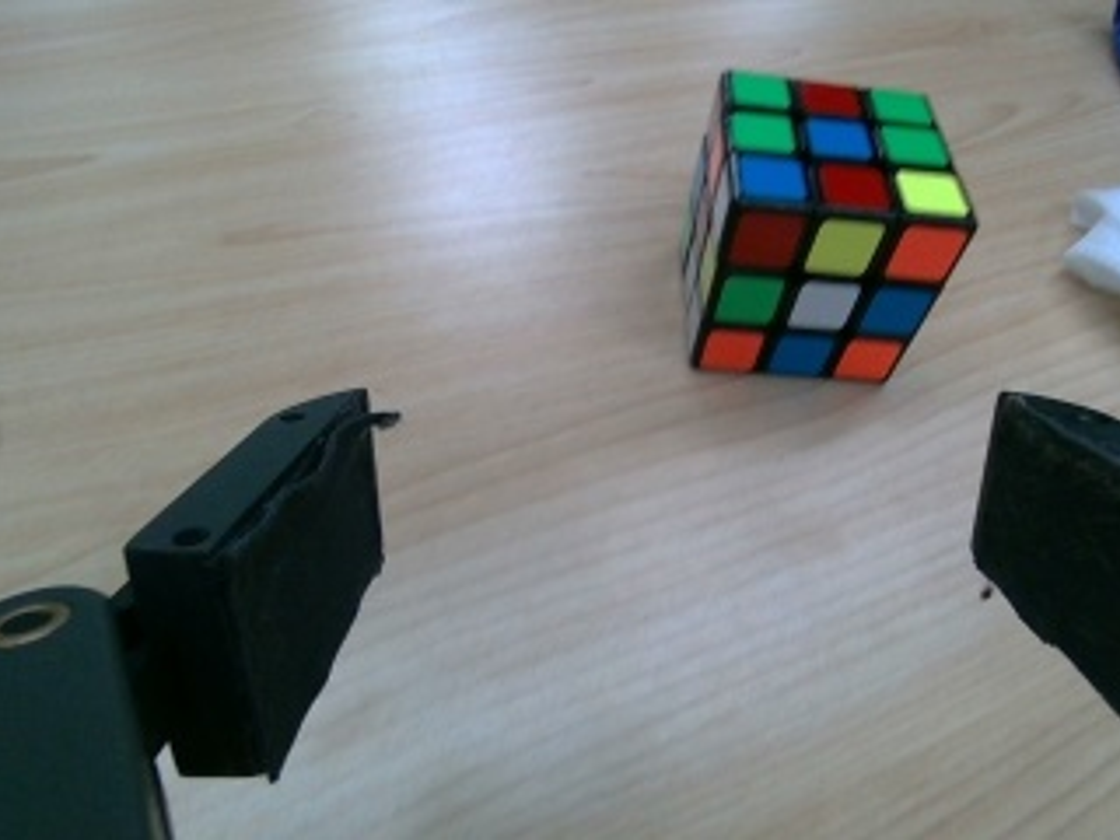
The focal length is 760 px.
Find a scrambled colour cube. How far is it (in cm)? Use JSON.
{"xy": [831, 222], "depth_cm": 16.9}
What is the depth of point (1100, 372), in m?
0.22
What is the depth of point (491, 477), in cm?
18.4
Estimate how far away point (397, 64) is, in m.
0.29
